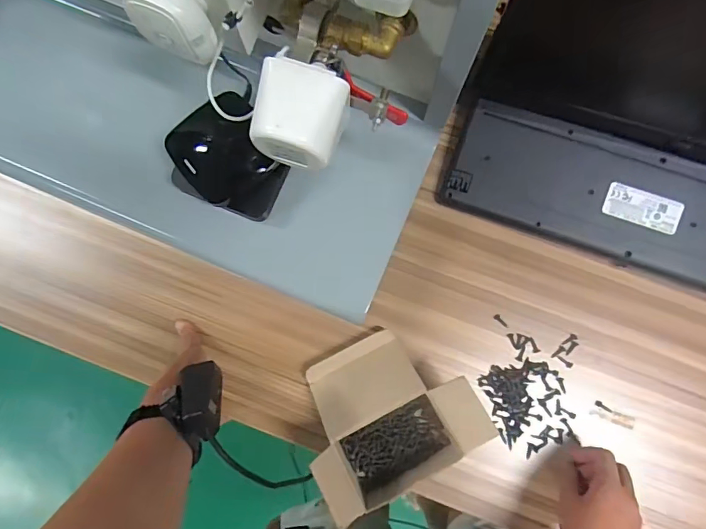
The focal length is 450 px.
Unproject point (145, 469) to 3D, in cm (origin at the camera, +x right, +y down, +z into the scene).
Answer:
(-14.7, 14.6, 31.8)

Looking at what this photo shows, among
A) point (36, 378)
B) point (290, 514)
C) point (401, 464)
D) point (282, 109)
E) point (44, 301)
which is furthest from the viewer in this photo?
point (36, 378)

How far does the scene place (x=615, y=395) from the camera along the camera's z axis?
0.55 m

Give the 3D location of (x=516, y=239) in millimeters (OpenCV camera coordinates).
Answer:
(207, -31, 565)

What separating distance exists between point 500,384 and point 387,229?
0.24 meters

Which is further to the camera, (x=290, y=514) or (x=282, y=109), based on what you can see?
(x=290, y=514)

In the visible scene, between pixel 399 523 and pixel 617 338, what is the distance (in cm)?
74.9

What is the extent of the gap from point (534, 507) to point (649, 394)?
19.6cm

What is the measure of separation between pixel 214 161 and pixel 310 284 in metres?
0.17

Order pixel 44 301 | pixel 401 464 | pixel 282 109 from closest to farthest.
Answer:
1. pixel 282 109
2. pixel 401 464
3. pixel 44 301

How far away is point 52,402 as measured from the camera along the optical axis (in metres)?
1.45

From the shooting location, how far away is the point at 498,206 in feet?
1.86

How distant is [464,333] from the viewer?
1.854 ft

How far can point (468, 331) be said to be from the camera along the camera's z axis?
56.5 centimetres

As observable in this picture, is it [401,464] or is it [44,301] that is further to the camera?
[44,301]

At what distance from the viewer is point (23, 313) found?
0.57 meters

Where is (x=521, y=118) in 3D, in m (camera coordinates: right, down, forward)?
(0.212, -0.184, 0.562)

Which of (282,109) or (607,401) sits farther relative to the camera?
(607,401)

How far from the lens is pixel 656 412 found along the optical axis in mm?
546

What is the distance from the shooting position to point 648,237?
553 mm

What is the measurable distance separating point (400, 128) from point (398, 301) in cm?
21.0

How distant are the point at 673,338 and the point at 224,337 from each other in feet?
1.82

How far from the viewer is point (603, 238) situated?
21.84 inches
